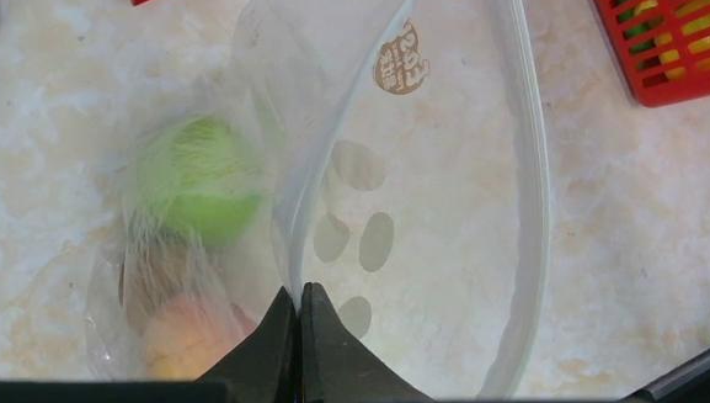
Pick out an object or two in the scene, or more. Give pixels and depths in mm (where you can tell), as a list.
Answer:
- green round fruit (199,178): 316 mm
- clear zip-top bag (412,153)

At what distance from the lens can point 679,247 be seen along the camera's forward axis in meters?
0.490

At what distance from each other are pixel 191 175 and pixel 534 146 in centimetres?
28.1

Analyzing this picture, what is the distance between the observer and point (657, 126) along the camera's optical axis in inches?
19.66

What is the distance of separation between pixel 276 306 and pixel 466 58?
36.7 cm

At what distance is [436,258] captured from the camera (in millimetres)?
410

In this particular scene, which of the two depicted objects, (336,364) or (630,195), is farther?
(630,195)

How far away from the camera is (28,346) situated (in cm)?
30.8

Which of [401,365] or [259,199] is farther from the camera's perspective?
[401,365]

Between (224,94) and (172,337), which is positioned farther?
(224,94)

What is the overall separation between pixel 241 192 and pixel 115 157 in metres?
0.094

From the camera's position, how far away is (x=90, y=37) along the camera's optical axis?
1.139 ft

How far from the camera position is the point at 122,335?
0.324m

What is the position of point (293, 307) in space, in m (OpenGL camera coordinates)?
(-0.015, -0.025, -0.124)

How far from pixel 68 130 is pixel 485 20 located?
333mm

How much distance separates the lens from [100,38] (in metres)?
0.349

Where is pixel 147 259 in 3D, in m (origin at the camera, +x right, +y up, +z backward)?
(-0.132, -0.037, -0.324)

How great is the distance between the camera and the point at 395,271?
398mm
